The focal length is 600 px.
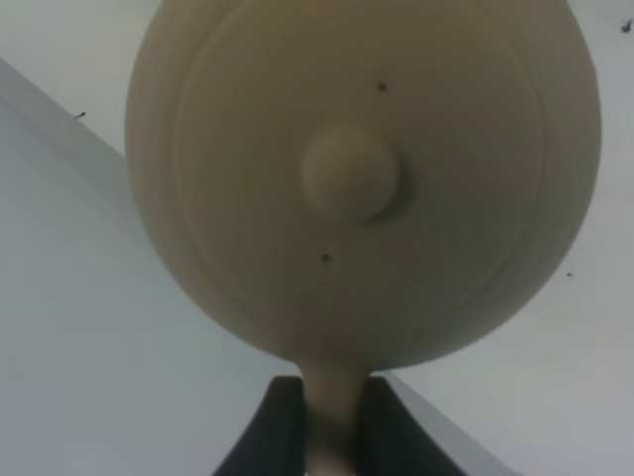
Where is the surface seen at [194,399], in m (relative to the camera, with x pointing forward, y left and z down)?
(0.378, 0.076, 0.102)

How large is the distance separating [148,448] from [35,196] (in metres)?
0.162

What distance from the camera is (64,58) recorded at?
0.915 ft

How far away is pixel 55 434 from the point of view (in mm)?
348

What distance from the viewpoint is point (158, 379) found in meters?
0.370

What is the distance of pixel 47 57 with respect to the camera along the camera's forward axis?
28.3 centimetres

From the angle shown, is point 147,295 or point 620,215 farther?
point 147,295

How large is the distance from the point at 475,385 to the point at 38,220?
275mm

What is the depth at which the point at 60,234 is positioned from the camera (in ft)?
1.114

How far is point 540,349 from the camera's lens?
1.096 ft

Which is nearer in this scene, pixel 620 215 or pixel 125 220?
pixel 620 215

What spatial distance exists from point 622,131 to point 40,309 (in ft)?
0.990

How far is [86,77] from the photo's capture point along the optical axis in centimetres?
28.5

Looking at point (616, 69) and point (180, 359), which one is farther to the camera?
point (180, 359)

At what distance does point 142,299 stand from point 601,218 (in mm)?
253

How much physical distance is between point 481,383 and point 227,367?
6.29 inches

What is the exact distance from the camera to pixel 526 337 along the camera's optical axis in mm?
330

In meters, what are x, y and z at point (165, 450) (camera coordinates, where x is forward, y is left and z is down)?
(0.370, 0.091, 0.131)

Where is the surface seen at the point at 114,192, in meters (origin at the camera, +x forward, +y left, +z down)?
(0.346, 0.115, -0.025)

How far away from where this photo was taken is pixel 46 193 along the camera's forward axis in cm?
33.3
